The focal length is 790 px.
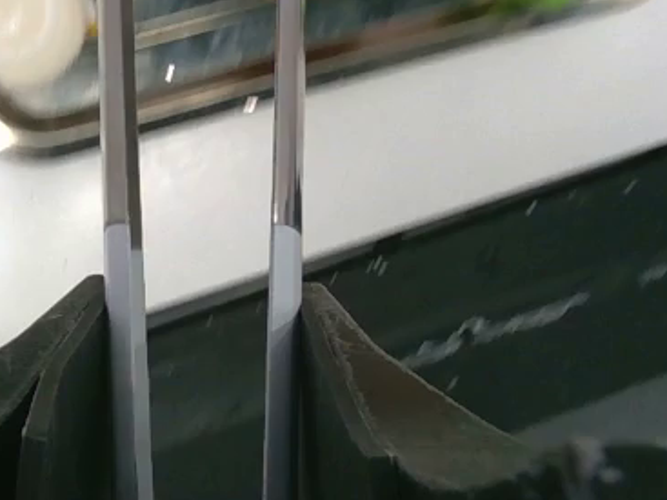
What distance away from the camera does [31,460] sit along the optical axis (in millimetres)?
79

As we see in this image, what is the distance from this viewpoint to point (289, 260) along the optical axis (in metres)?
0.135

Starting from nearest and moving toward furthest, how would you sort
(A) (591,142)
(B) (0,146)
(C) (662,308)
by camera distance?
1. (B) (0,146)
2. (A) (591,142)
3. (C) (662,308)

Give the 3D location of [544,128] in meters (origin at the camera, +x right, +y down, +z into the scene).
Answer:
(0.106, -0.063, 0.414)

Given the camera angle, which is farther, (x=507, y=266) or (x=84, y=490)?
(x=507, y=266)

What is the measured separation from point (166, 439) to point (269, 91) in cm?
18.8

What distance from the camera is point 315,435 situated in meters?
0.105

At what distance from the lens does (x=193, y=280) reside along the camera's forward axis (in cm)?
38.5

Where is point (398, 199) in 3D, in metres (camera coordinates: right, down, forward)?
(0.031, -0.026, 0.403)

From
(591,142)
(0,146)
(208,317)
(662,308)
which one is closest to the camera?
(0,146)

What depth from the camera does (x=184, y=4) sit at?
1.101 feet

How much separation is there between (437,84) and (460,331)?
0.136 m

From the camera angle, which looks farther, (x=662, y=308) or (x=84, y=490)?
(x=662, y=308)

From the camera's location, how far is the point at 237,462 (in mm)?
424

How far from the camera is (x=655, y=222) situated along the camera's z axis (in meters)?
0.454

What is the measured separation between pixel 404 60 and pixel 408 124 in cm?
3.4

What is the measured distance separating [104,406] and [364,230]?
291mm

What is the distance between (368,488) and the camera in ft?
0.212

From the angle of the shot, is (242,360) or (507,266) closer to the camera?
(242,360)

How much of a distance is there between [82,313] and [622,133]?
0.372 metres

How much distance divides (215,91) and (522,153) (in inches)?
6.46

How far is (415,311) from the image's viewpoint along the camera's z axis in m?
0.429

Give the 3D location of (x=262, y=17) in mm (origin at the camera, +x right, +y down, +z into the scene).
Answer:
(-32, -105, 348)
